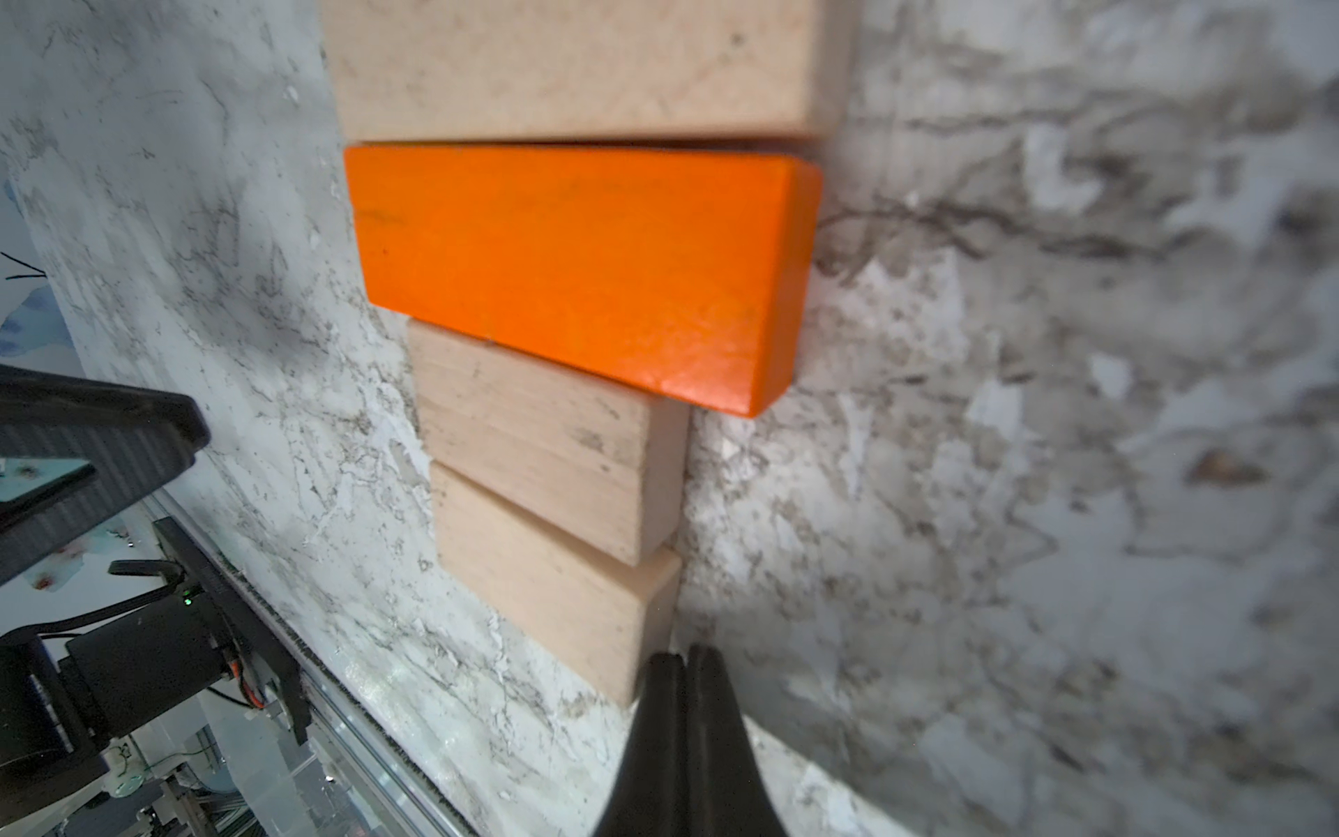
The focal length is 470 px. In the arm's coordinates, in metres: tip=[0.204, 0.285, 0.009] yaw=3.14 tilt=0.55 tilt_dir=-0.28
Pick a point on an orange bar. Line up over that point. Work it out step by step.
Orange bar: pixel (625, 263)
Where the gripper would land: (688, 666)
Gap right in the picture ≈ -0.001 m
Gap up in the picture ≈ 0.077 m
Picture right, in the arm's axes = (cos(yaw), sin(yaw)) = (cos(3.14), sin(3.14)) = (-1.000, 0.002)
Picture up, in the arm's axes = (-sin(yaw), cos(yaw)) = (-0.002, -1.000)
Move = gap right · picture right + gap up · picture up = -0.001 · (-1.000, 0.002) + 0.077 · (-0.002, -1.000) = (0.001, -0.077) m
Goal = tip + move = (0.204, 0.285) + (0.001, -0.077) = (0.205, 0.208) m
Length of the move = √(0.001² + (-0.077)²) = 0.077 m
Lined up to begin with (within 0.02 m)? 0.077 ≥ 0.02, so no
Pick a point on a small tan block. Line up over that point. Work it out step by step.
Small tan block: pixel (593, 605)
Where the gripper would land: (688, 666)
Gap right in the picture ≈ -0.011 m
Gap up in the picture ≈ 0.021 m
Picture right, in the arm's axes = (cos(yaw), sin(yaw)) = (cos(3.14), sin(3.14)) = (-1.000, 0.002)
Picture up, in the arm's axes = (-sin(yaw), cos(yaw)) = (-0.002, -1.000)
Move = gap right · picture right + gap up · picture up = -0.011 · (-1.000, 0.002) + 0.021 · (-0.002, -1.000) = (0.011, -0.021) m
Goal = tip + move = (0.204, 0.285) + (0.011, -0.021) = (0.215, 0.264) m
Length of the move = √(0.011² + (-0.021)²) = 0.024 m
Lined up to begin with (within 0.02 m)? 0.024 ≥ 0.02, so no
